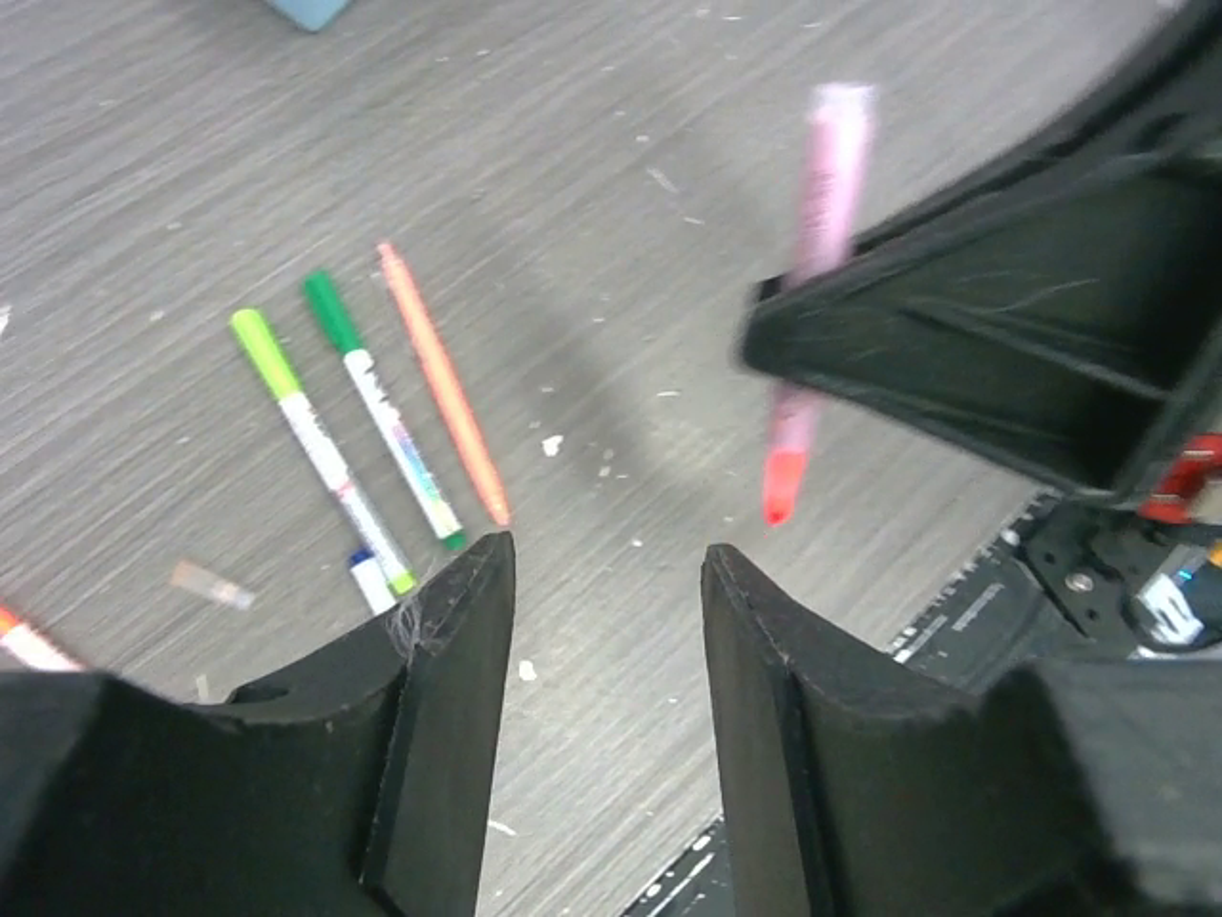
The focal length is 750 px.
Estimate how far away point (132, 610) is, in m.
0.311
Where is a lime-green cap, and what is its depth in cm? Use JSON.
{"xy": [249, 323], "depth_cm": 32.4}
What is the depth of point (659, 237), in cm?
38.8
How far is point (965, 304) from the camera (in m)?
0.146
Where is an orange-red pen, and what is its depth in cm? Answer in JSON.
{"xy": [434, 362], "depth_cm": 34.5}
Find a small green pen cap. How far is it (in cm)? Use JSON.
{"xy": [319, 291], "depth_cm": 33.5}
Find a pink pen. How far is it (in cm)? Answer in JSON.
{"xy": [842, 106], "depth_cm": 14.0}
